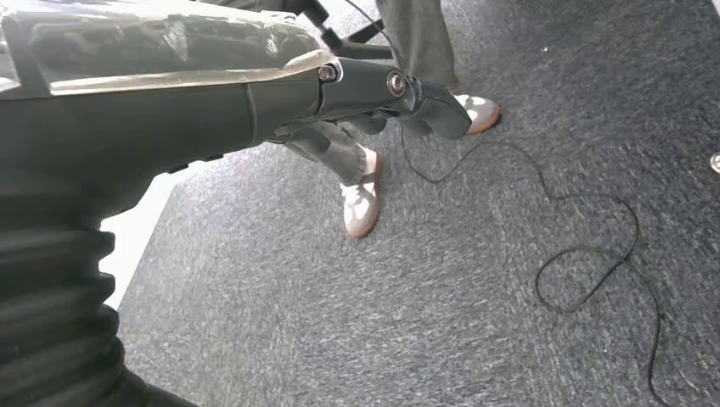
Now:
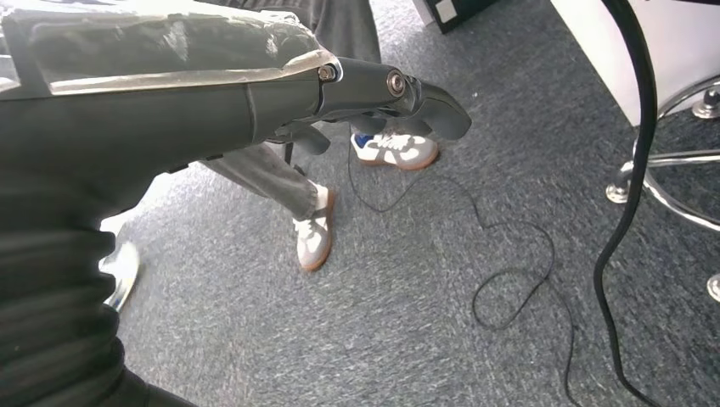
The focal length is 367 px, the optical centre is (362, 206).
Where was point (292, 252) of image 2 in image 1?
[338, 217]
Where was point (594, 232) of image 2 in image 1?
[691, 209]
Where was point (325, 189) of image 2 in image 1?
[374, 153]
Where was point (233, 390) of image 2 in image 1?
[280, 351]
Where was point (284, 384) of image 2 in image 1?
[330, 350]
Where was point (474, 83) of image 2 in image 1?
[544, 36]
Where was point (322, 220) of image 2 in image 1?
[370, 186]
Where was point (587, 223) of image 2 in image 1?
[682, 198]
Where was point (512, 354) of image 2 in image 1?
[581, 340]
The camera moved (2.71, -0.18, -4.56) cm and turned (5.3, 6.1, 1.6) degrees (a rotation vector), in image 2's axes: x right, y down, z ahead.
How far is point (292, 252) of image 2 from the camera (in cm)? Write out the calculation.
Match in image 1: (338, 217)
Lens distortion: small
Without the rotation = (338, 217) rotated by (-5.3, -6.1, -1.6) degrees = (299, 253)
Shift in x = 299 - 292 = 7 px, too small to triangulate
Depth: about 106.0 cm
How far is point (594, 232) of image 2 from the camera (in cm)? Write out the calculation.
Match in image 1: (691, 209)
Lens distortion: small
Without the rotation = (691, 209) rotated by (-5.3, -6.1, -1.6) degrees = (628, 233)
Shift in x = 628 - 594 = 34 px
Pixels from centre = 628 - 362 = 266 px
Depth = (focal length * move right - pixels from centre * move ahead) / shift = (367 * 2.71 - 266 * (-4.56)) / 34 = (994.57 - (-1212.96)) / 34 = 2207.53 / 34 = 64.9 cm
